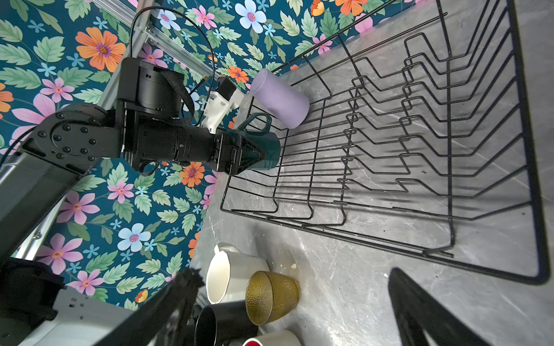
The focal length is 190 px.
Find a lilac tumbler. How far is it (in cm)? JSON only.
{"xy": [278, 99], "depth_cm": 43.0}
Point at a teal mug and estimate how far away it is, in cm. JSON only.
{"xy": [267, 147], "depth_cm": 39.8}
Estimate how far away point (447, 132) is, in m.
0.283
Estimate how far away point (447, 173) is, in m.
0.268
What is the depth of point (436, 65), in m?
0.325
